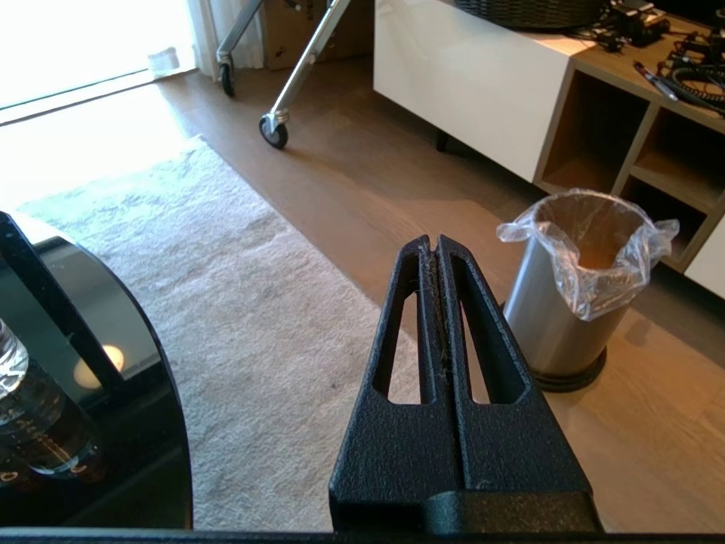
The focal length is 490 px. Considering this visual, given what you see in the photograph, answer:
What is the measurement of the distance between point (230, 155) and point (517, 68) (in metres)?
0.822

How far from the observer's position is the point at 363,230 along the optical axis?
122.4 cm

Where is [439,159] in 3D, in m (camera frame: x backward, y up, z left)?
(-1.435, 0.327, -0.223)

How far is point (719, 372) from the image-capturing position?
923 millimetres

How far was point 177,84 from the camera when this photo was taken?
5.715 ft

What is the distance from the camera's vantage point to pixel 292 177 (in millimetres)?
1375

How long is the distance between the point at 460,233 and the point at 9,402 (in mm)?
990

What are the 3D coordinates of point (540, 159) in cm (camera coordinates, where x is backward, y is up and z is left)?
(-111.7, 25.8, -40.8)

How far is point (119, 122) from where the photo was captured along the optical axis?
5.163 feet

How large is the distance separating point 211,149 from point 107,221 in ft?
1.200

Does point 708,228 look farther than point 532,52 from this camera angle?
No

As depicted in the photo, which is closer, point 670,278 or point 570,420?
point 570,420

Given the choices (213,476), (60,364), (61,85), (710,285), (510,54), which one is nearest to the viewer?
(60,364)

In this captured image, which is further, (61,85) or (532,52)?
(61,85)

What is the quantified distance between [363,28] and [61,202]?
1235 mm

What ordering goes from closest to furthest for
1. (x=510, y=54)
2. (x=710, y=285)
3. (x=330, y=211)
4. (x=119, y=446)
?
(x=119, y=446) → (x=710, y=285) → (x=510, y=54) → (x=330, y=211)

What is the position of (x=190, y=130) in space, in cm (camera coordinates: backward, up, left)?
(-153.9, 43.0, 52.2)

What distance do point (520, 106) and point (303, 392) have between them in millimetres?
772

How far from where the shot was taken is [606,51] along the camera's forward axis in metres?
0.955

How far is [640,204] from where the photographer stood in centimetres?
103.5

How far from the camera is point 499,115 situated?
115.8 cm

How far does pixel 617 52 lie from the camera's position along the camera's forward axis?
94.7 centimetres

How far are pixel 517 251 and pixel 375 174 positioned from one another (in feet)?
1.500
